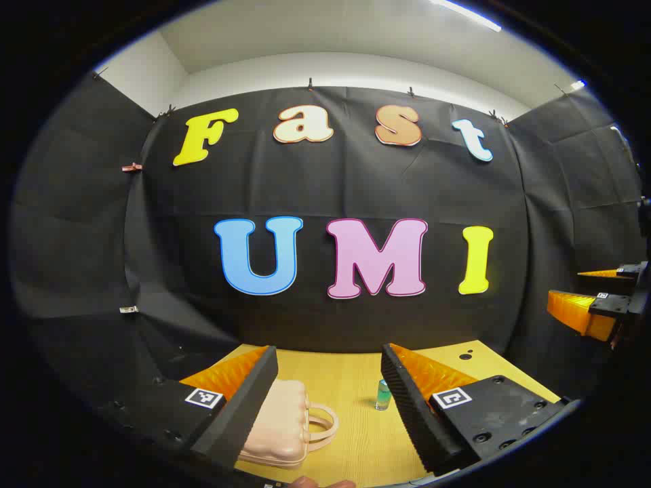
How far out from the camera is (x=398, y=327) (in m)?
0.747

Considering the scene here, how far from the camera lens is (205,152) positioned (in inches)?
30.30

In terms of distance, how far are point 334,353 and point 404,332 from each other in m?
0.301

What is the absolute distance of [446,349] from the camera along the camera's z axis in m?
0.729

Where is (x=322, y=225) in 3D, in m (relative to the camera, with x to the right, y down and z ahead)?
(-0.011, -0.072, 0.744)

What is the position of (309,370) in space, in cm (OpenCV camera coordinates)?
(-6.4, 52.1, 67.7)

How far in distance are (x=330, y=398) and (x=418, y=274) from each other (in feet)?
1.833

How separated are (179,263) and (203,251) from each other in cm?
16.2

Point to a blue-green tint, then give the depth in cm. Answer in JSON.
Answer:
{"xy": [382, 395], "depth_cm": 40.3}

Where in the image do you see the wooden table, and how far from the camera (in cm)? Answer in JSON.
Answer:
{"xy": [358, 379], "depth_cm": 60.4}

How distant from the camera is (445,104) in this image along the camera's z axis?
0.733m

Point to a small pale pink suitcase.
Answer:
(280, 430)

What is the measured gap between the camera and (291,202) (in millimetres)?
749

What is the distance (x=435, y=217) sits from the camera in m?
0.718

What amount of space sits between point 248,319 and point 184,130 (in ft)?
3.484

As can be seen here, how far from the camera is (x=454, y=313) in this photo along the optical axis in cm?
72.5

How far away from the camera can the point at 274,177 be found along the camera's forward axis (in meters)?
0.753
